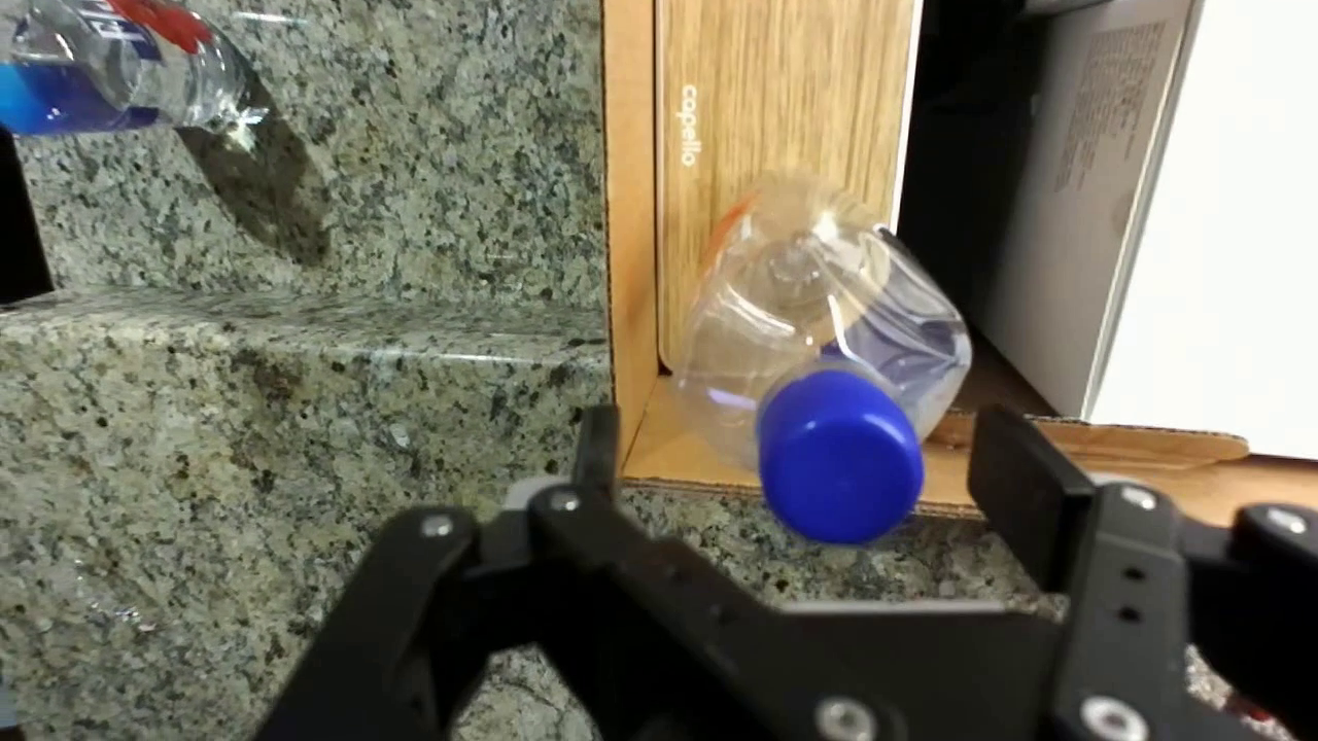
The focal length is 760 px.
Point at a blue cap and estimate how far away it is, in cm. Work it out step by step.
Location: (840, 464)
Endpoints: (836, 370), (845, 543)
Span in the image = √((845 - 836)² + (543 - 370)²) = 173 px
Physical span ≈ 3.4 cm
Depth = focal length × physical span / span in the image = 760 × 3.4 / 173 = 14.9 cm
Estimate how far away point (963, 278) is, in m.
0.381
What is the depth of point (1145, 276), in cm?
23.7
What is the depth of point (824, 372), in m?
0.156
